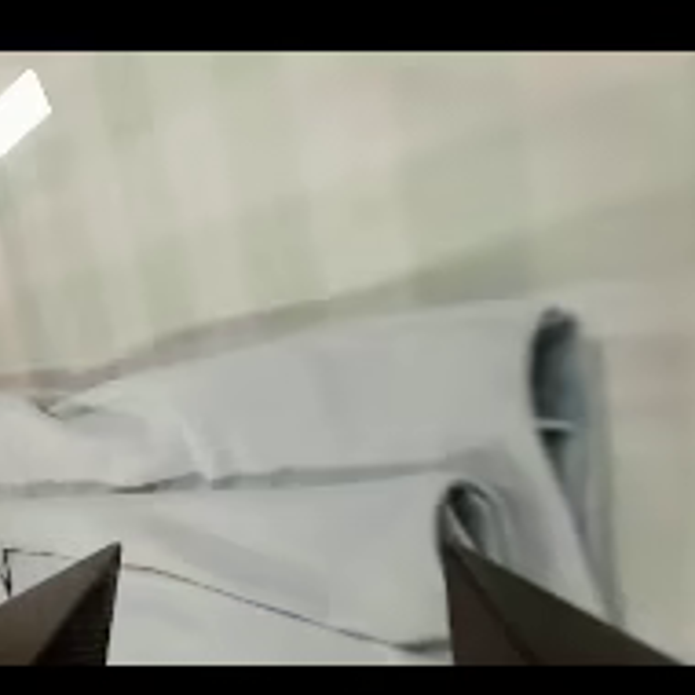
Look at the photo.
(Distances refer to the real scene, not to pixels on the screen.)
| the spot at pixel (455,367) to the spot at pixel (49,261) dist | 10.2 in |
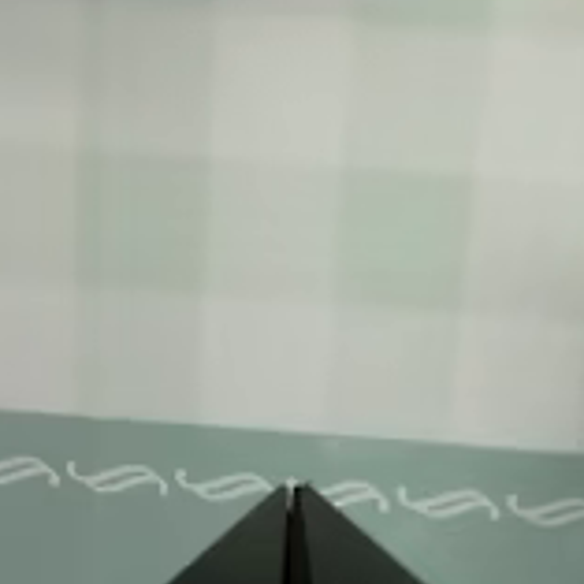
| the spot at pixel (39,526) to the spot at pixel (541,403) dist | 6.7 in |
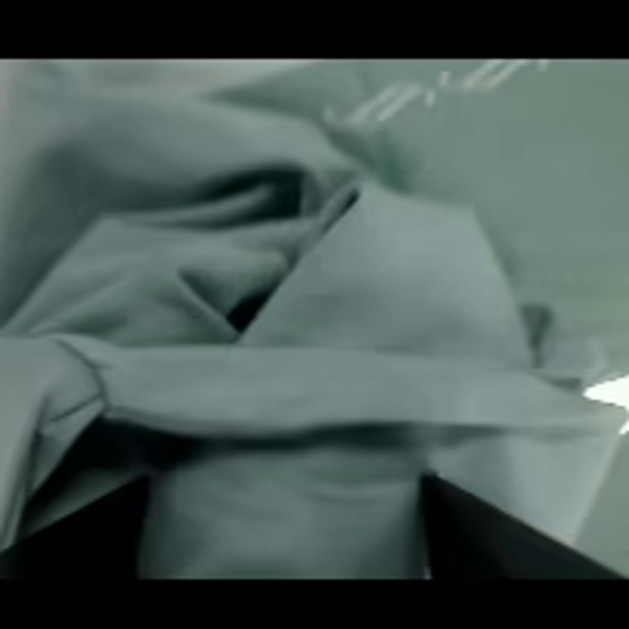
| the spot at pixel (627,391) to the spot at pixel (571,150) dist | 4.0 in |
